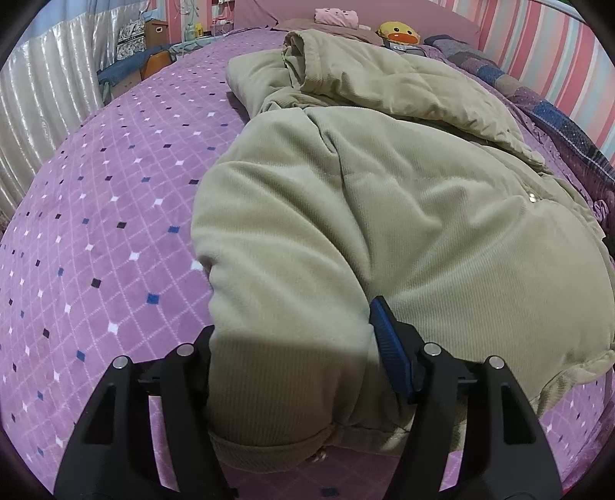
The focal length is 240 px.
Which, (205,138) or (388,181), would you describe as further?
(205,138)

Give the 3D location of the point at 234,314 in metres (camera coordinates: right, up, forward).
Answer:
(-0.022, -0.021, 0.072)

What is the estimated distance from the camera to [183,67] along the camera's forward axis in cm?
39.6

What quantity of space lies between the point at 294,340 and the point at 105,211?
0.186m

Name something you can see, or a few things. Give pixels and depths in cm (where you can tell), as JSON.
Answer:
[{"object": "bed", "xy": [96, 231]}, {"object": "bulky beige padded coat", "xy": [384, 200], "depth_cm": 10.4}, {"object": "ribbed cuff", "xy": [269, 442], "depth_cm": 5.6}]

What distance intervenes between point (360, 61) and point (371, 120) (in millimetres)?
141

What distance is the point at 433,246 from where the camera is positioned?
0.323 feet

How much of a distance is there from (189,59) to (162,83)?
259 mm

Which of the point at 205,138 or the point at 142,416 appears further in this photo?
the point at 205,138

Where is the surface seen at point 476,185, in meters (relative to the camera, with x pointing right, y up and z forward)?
(0.093, 0.034, 0.103)

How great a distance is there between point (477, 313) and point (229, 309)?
0.100 m

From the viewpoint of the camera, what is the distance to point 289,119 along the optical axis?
113mm

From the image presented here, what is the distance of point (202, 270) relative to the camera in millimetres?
129

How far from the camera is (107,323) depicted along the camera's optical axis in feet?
0.328

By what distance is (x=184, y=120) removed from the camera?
0.225 m

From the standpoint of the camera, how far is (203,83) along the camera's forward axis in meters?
0.303

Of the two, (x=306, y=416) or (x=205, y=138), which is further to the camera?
(x=205, y=138)

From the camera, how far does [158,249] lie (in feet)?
0.434
